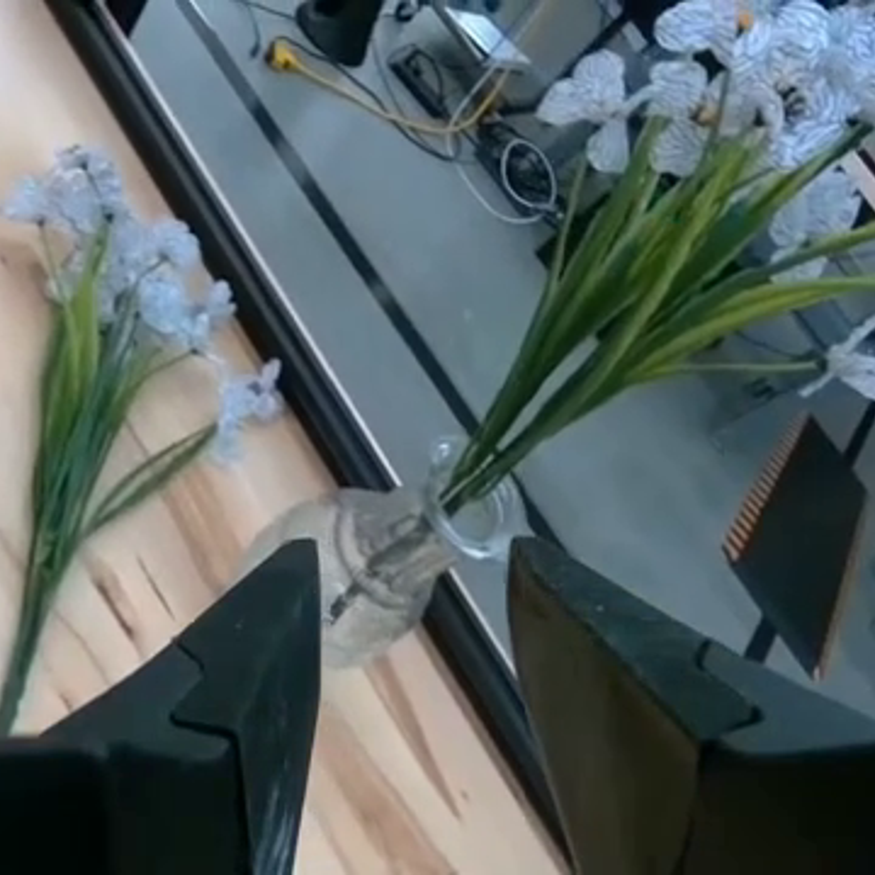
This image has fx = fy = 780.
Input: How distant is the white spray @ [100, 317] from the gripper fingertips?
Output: Around 291 millimeters.
